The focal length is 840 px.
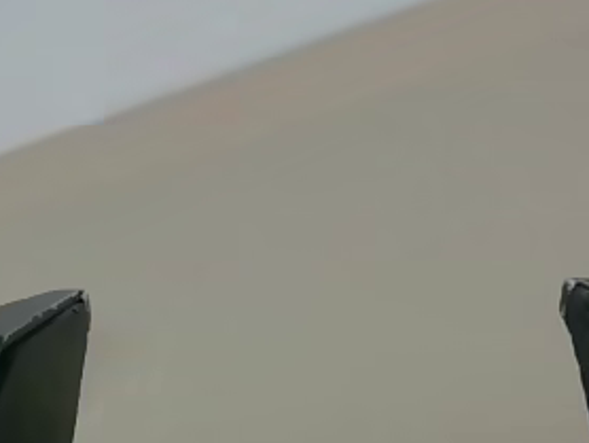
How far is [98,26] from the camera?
72.4cm

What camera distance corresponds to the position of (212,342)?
354 mm

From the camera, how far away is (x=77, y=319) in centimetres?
9.6

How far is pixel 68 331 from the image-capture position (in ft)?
0.30
